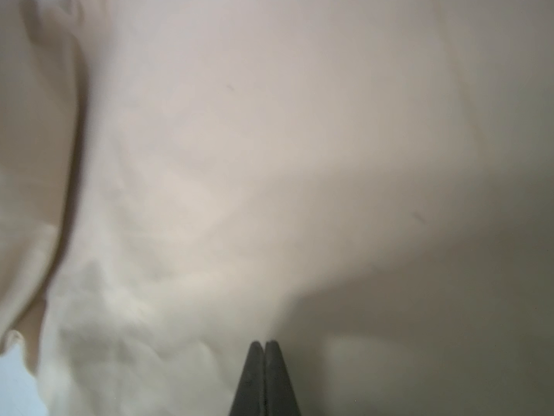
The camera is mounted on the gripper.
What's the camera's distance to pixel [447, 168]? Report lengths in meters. 0.09 meters
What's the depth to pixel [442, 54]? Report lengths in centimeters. 9 centimeters
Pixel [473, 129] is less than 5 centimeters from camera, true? No
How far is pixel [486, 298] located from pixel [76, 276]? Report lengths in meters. 0.22 meters
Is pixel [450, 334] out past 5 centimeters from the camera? Yes
